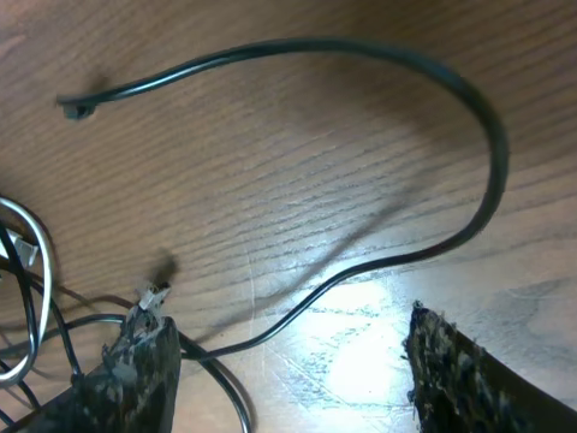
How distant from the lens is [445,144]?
0.151 metres

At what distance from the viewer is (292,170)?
0.553 feet

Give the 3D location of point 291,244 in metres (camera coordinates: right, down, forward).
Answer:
(0.001, 0.013, 0.178)

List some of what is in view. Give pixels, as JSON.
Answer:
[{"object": "black cable", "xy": [494, 144]}]

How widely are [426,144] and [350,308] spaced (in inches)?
3.11

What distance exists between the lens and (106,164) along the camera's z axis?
19.1 centimetres

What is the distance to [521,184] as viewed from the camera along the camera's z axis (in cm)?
14.8

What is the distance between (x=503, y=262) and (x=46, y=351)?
0.256 m

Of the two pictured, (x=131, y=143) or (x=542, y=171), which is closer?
(x=542, y=171)

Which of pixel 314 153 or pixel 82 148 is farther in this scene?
pixel 82 148

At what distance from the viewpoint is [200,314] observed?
0.657ft

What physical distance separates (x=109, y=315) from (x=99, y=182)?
0.247 ft

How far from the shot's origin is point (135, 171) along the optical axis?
0.188m

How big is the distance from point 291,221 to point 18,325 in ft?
0.621

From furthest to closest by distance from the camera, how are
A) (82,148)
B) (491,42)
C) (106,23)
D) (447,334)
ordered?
(82,148) → (106,23) → (491,42) → (447,334)

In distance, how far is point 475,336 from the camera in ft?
0.550

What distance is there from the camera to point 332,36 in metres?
0.151

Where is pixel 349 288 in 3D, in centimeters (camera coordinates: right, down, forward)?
(2.7, 3.2, 17.6)
